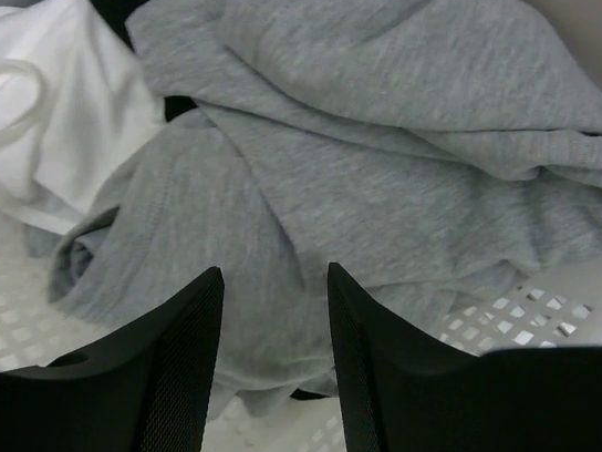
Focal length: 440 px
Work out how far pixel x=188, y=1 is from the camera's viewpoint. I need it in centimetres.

Estimated at 16.7 cm.

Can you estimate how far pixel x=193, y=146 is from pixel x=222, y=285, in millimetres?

Roughly 57 mm in a straight line.

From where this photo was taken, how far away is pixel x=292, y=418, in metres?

0.256 m, roughly.

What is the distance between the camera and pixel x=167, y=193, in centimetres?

Roughly 16.7 cm from the viewpoint.

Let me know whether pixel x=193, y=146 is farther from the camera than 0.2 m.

no

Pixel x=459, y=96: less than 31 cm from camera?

yes

